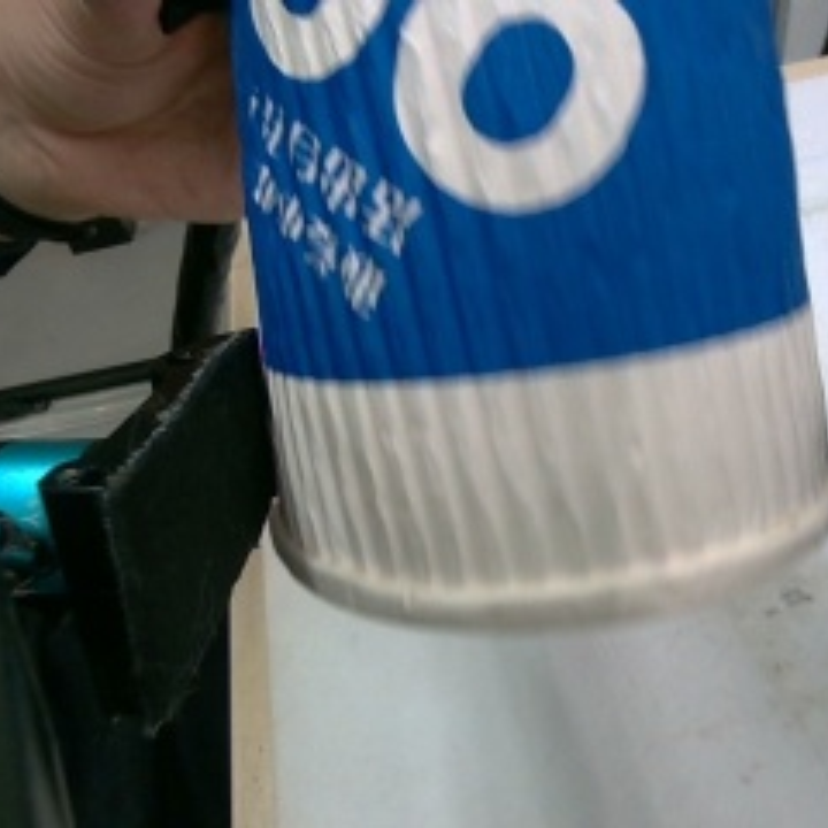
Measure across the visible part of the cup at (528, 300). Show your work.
True span ≈ 6.2 cm
Edges: (263, 324), (806, 276)
Span in pixels = √((806 − 263)² + (324 − 276)²) = 545 px
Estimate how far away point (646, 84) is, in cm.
7.0
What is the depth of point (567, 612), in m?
0.085
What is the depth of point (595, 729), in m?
0.207
